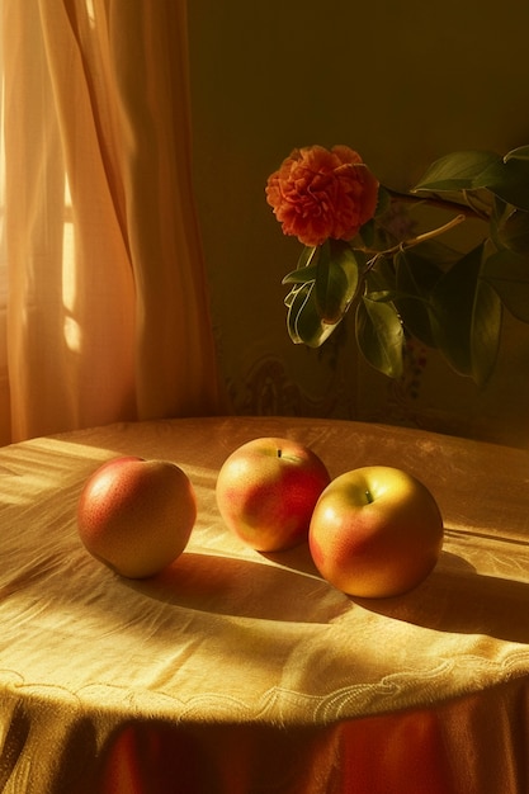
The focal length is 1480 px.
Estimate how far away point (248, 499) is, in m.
1.083
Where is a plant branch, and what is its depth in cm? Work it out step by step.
Position in the image: (440, 203)
Opposite edges: (387, 192), (487, 214)
Size in pixels = √((487 - 387)² + (214 - 192)²) = 102 px
Real size ≈ 6.8 cm
Depth = focal length · real size / size in pixels = 1480 · 6.8 / 102 = 98.7 cm
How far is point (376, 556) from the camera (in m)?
1.003
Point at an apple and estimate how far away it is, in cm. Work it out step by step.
Position in the image: (376, 532)
Opposite edges: (315, 565), (434, 500)
Size in pixels = √((434 - 315)² + (565 - 500)²) = 136 px
Real size ≈ 9.3 cm
Depth = focal length · real size / size in pixels = 1480 · 9.3 / 136 = 101.2 cm
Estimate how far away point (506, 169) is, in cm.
97.4
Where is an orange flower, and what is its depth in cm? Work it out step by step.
Position in the image: (322, 194)
Opposite edges: (267, 199), (377, 188)
Size in pixels = √((377 - 267)² + (199 - 188)²) = 111 px
Real size ≈ 7.4 cm
Depth = focal length · real size / size in pixels = 1480 · 7.4 / 111 = 98.7 cm
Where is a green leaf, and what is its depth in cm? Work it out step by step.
Position in the image: (467, 318)
Opposite edges: (462, 258), (476, 382)
Size in pixels = √((476 - 462)² + (382 - 258)²) = 125 px
Real size ≈ 8.5 cm
Depth = focal length · real size / size in pixels = 1480 · 8.5 / 125 = 100.6 cm
